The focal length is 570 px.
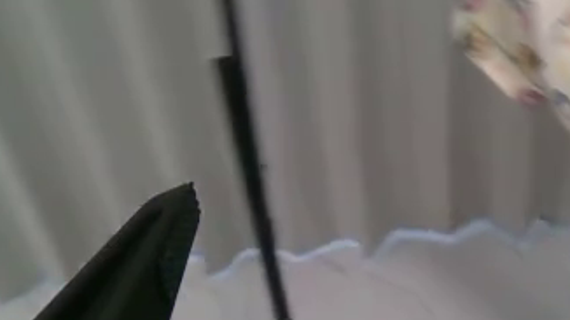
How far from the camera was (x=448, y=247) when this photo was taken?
1.46 metres

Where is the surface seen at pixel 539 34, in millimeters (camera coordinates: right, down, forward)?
(313, -156, 681)

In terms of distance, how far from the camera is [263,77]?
1.32 meters

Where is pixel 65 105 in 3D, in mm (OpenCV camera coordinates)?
(-480, -116, 1363)

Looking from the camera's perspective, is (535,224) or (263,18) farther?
(535,224)

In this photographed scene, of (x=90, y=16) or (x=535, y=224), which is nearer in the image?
(x=90, y=16)

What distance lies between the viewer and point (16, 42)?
129.9cm

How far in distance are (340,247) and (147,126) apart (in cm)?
57.1

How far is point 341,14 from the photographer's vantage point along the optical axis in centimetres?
124.9

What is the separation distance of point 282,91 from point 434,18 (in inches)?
14.81

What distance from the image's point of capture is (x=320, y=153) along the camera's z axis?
1420mm

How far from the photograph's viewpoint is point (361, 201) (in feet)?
4.75

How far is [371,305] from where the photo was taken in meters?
1.31

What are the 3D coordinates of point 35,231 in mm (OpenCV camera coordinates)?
(-595, 178, 1462)

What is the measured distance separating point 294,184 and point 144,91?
408 mm

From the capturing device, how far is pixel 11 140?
1.36m

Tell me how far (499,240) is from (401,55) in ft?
1.84

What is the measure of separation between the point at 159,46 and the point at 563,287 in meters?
1.07

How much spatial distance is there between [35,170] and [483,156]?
42.19 inches

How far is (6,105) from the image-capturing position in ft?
4.38

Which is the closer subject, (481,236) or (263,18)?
(263,18)
